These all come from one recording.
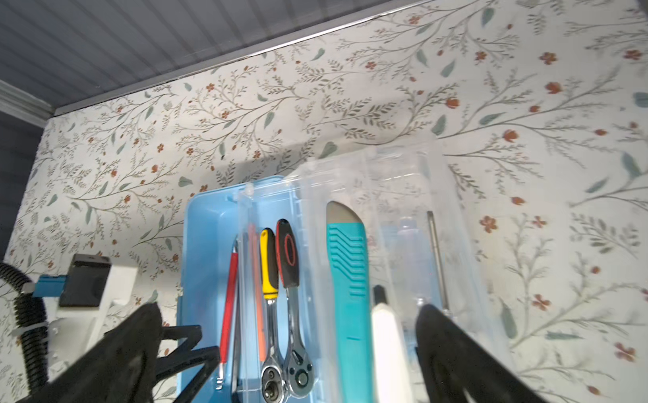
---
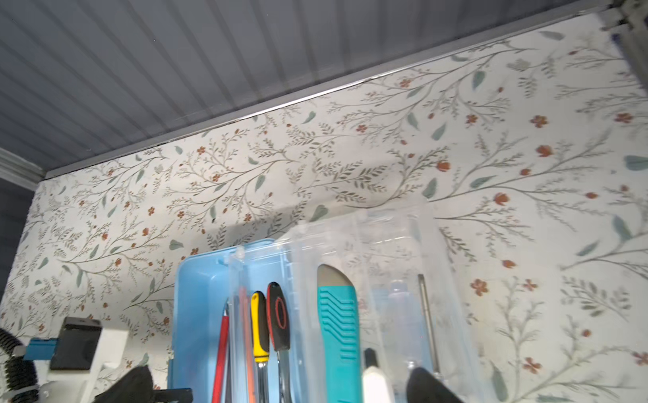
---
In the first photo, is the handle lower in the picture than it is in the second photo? no
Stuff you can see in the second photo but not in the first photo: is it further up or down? up
